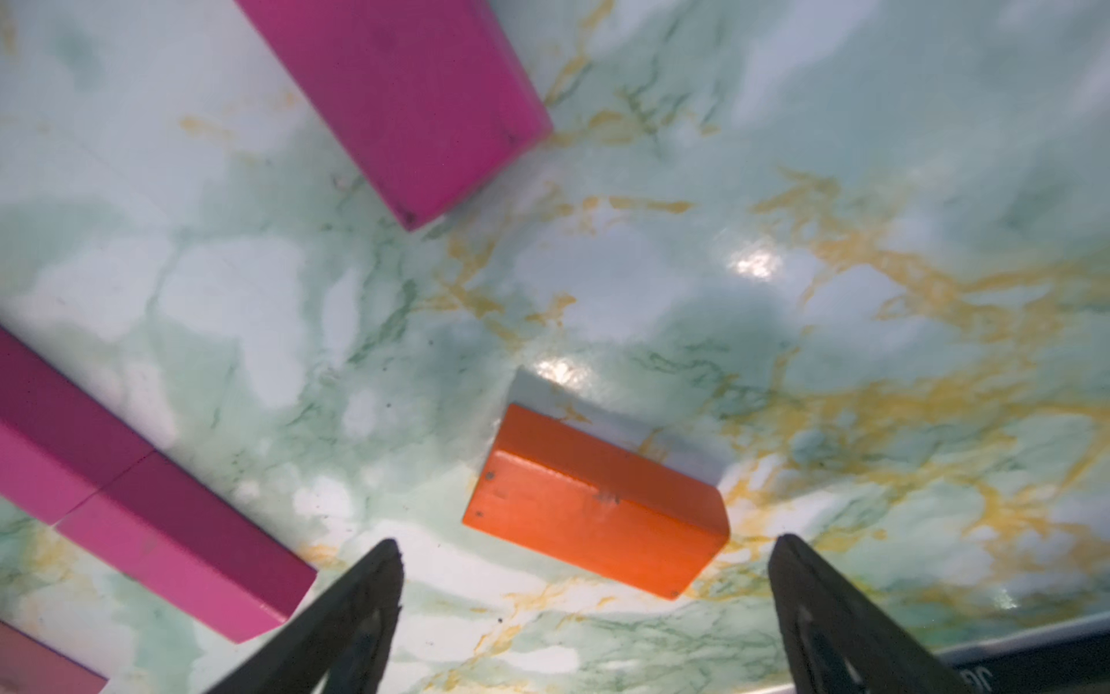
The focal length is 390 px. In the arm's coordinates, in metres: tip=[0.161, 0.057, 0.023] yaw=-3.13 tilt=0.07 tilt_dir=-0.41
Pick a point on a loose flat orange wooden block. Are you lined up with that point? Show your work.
Loose flat orange wooden block: pixel (600, 499)
Going straight down, the gripper lands at: (579, 547)
Gap right in the image ≈ 0.005 m
Gap up in the image ≈ 0.017 m
Image right, in the arm's axes = (cos(yaw), sin(yaw)) = (cos(-3.13), sin(-3.13)) = (-1.000, -0.012)
Image up, in the arm's axes = (-sin(yaw), cos(yaw)) = (0.012, -1.000)
Move = gap right · image right + gap up · image up = 0.005 · (-1.000, -0.012) + 0.017 · (0.012, -1.000) = (-0.005, -0.017) m
Target = tip + move = (0.161, 0.057) + (-0.005, -0.017) = (0.156, 0.040) m
Distance to move = √((-0.005)² + (-0.017)²) = 0.018 m
Lined up (within 0.02 m)? 0.018 < 0.02, so yes
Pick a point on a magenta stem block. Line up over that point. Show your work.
Magenta stem block: pixel (409, 95)
Going straight down, the gripper lands at: (579, 547)
Gap right in the image ≈ -0.026 m
Gap up in the image ≈ 0.092 m
Image right, in the arm's axes = (cos(yaw), sin(yaw)) = (cos(-3.13), sin(-3.13)) = (-1.000, -0.012)
Image up, in the arm's axes = (-sin(yaw), cos(yaw)) = (0.012, -1.000)
Move = gap right · image right + gap up · image up = -0.026 · (-1.000, -0.012) + 0.092 · (0.012, -1.000) = (0.027, -0.092) m
Target = tip + move = (0.161, 0.057) + (0.027, -0.092) = (0.188, -0.035) m
Distance to move = √(0.027² + (-0.092)²) = 0.096 m
Lined up before the move (within 0.02 m)? 0.096 ≥ 0.02, so no
